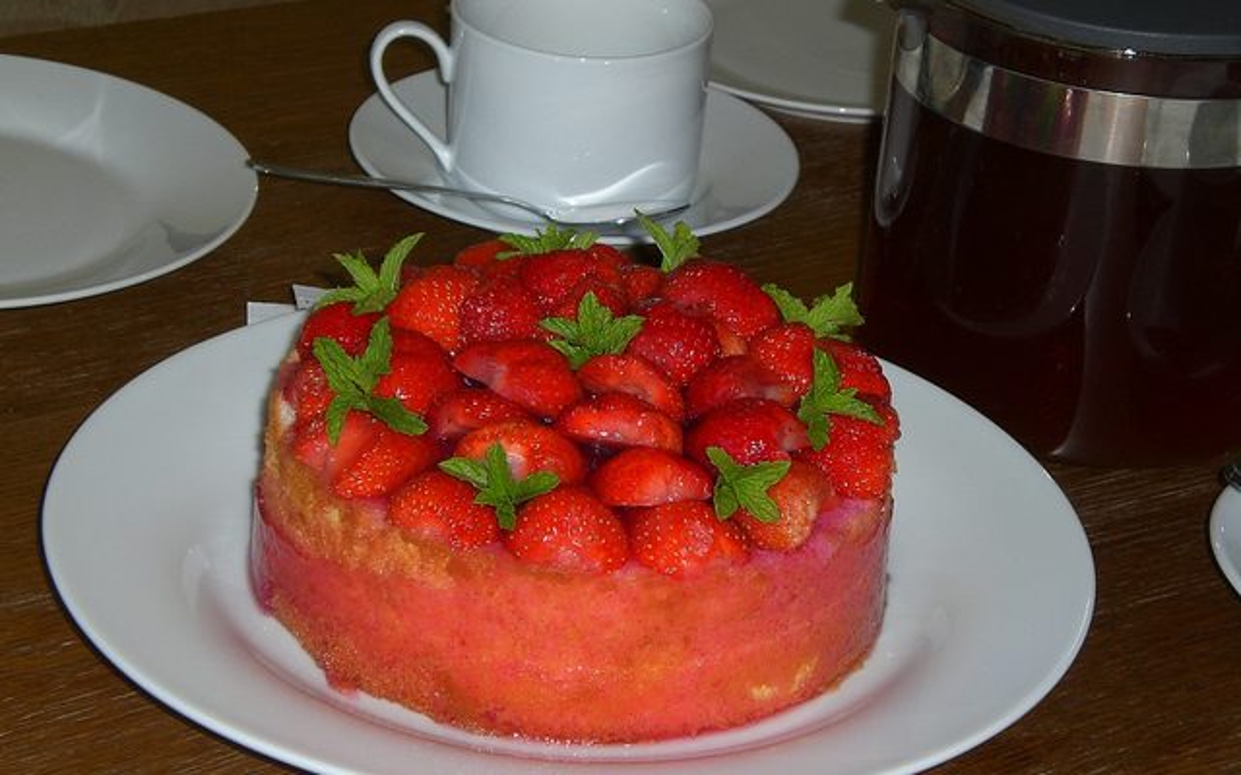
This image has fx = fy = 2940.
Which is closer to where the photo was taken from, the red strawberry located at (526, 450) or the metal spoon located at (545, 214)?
The red strawberry, I think.
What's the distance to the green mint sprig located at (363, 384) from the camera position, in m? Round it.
Around 0.79 m.
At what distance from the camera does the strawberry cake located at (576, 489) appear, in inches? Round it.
Estimated at 30 in.
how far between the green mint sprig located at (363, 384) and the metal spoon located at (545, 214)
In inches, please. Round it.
It comes to 10 in.
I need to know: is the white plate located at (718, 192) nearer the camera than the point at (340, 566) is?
No
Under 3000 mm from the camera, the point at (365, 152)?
Yes
